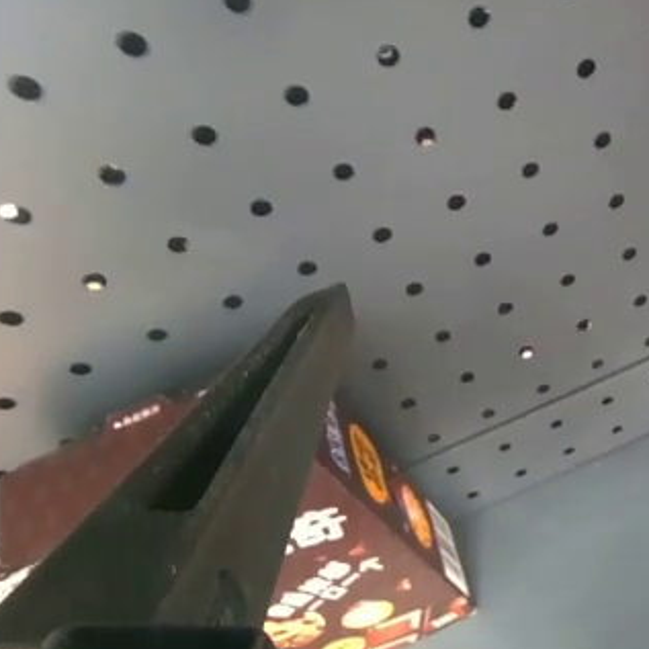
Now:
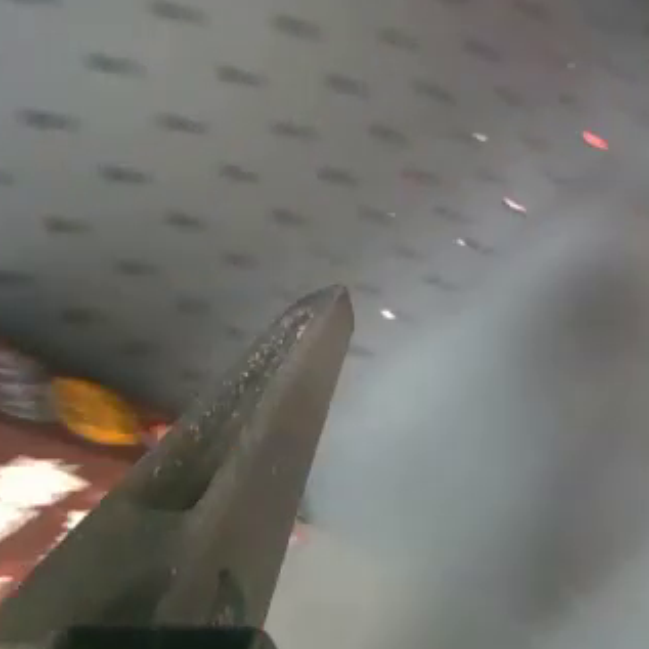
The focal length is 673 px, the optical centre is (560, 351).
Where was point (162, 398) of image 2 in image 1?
[402, 452]
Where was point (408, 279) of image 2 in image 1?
[647, 402]
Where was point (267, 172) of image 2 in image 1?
[595, 287]
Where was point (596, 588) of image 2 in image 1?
out of view
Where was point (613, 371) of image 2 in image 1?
out of view
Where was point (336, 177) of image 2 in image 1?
[644, 304]
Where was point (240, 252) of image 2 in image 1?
[535, 347]
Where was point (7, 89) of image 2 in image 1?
[454, 176]
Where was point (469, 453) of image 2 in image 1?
out of view
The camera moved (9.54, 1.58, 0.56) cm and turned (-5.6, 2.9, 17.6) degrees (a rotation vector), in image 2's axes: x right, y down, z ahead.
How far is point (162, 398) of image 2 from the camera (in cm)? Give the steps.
In image 1: (402, 452)
Lens distortion: small
Corrected for the turn = (402, 452) rotated by (5.6, -2.9, -17.6) degrees = (397, 435)
Parallax in x = 397 - 162 = 235 px
Pixels from centre = 397 - 560 = -163 px
Depth = (focal length × move right - pixels from centre × move ahead) / parallax = (673 × 9.54 - (-163) × 0.56) / 235 = (6420.42 - (-91.28)) / 235 = 6511.7 / 235 = 27.7 cm
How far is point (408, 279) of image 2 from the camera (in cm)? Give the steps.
In image 1: (647, 402)
Lens distortion: small
Corrected for the turn = (647, 402) rotated by (5.6, -2.9, -17.6) degrees = (614, 314)
Parallax in x = 614 - 408 = 206 px
Pixels from centre = 614 - 560 = 54 px
Depth = (focal length × move right - pixels from centre × move ahead) / parallax = (673 × 9.54 - 54 × 0.56) / 206 = (6420.42 - 30.24) / 206 = 6390.18 / 206 = 31.0 cm
